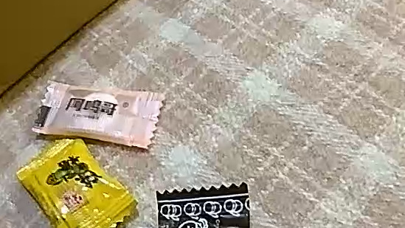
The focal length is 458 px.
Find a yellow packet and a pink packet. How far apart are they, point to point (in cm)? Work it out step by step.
Yellow packet: at (76, 194), depth ~ 14.1 cm
Pink packet: at (100, 114), depth ~ 16.2 cm
Difference in the image plane ~ 2.7 cm
Depth difference = 16.2 - 14.1 = 2.1 cm
Straight-line distance = sqrt(difference in the image plane**2 + depth difference**2) = sqrt(2.7**2 + 2.1**2) = 3.4 cm
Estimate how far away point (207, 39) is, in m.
0.18
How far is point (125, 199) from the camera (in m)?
0.14
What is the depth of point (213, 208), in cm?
12.8
